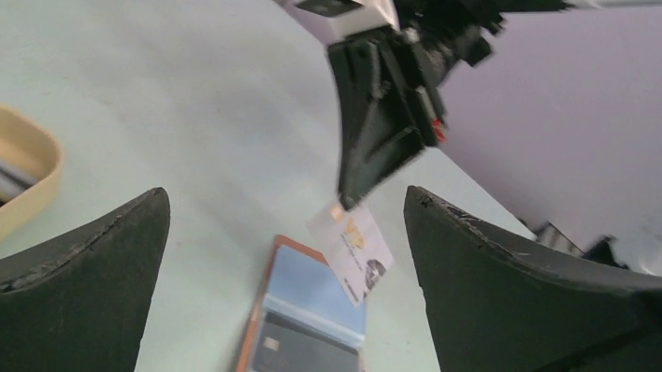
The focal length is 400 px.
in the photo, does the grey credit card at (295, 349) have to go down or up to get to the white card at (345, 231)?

Up

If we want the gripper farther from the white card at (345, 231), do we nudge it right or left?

Left

